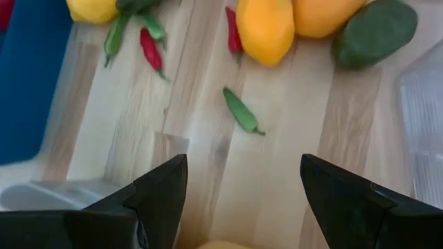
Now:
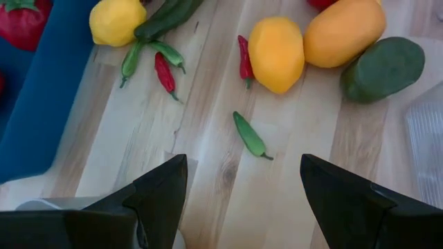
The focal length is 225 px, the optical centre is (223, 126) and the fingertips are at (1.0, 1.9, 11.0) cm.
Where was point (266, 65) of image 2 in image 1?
[255, 36]
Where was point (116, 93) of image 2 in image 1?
[101, 73]
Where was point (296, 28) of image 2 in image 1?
out of view
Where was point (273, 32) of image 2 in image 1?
[261, 1]
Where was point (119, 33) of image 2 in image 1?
[99, 8]
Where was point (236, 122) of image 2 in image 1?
[226, 98]
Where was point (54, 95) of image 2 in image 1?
[33, 77]
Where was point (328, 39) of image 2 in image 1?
[318, 5]
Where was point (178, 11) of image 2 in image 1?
out of view
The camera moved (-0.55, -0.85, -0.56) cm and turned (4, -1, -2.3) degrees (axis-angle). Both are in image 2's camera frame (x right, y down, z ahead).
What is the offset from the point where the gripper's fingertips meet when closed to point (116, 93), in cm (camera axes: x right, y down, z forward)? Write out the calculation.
Match in image 1: (101, 73)
Lens distortion: small
Corrected for the turn = (101, 73) rotated by (-4, 1, 2.3) degrees = (110, 85)
Shift in y = 85 - 93 = -8 px, too small to triangulate
Estimated depth: about 27.4 cm
Right of the camera: about -13.1 cm
Down from the camera: about -4.2 cm
From the fingertips = (right, down, depth) - fingertips = (-13.1, -4.2, 27.4) - (1.0, 1.9, 11.0) = (-14.1, -6.1, 16.4) cm
Between the fingers? no
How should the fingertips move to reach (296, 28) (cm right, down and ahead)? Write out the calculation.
Match in image 1: out of view, so can't triangulate
Estimated depth: about 21.3 cm
Right of the camera: about 7.0 cm
Down from the camera: about -9.5 cm
From the fingertips = (right, down, depth) - fingertips = (7.0, -9.5, 21.3) - (1.0, 1.9, 11.0) = (6.0, -11.4, 10.3) cm
Between the fingers? no
